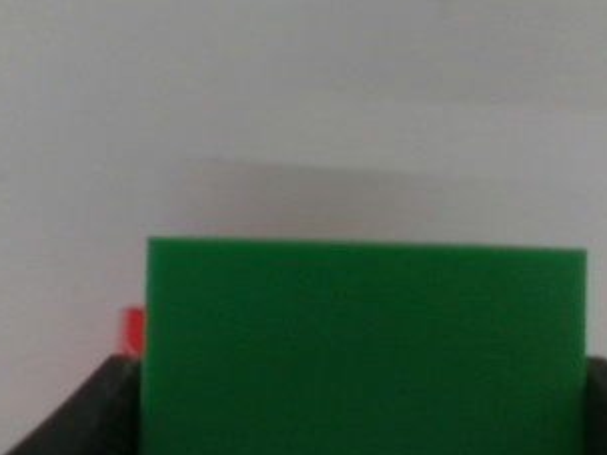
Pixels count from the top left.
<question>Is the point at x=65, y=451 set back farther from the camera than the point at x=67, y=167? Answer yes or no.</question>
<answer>no</answer>
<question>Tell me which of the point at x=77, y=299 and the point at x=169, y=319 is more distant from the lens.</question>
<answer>point at x=77, y=299</answer>
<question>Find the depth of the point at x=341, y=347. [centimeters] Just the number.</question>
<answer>11.2</answer>
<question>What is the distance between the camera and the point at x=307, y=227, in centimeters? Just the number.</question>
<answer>27.7</answer>
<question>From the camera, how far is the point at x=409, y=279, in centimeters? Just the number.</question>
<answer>11.3</answer>
